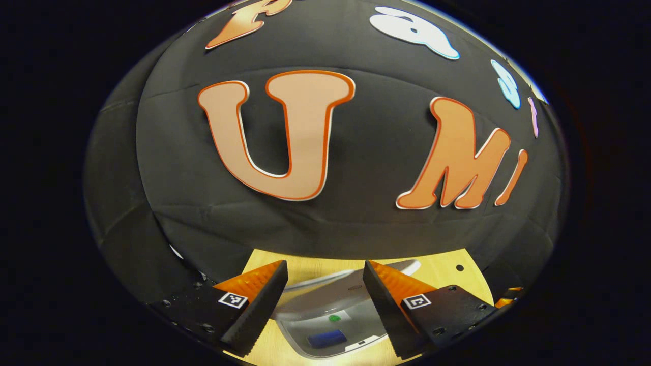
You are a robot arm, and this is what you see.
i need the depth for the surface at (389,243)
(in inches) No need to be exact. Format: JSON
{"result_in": 20}
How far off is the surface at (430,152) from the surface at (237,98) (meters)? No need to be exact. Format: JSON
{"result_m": 0.42}
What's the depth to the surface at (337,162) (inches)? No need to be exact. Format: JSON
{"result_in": 13}
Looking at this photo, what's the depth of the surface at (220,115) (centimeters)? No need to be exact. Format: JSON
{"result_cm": 27}
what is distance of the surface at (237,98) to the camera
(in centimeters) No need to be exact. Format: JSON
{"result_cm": 25}
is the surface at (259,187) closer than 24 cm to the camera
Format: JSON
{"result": false}
